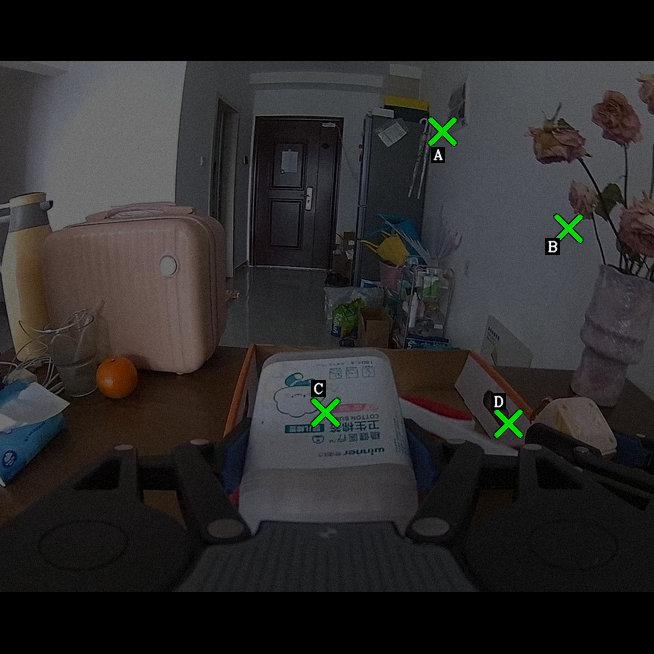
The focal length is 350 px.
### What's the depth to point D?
0.38 metres

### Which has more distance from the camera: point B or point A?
point A

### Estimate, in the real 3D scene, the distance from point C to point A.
2.74 metres

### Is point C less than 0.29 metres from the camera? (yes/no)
yes

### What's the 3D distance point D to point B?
0.87 metres

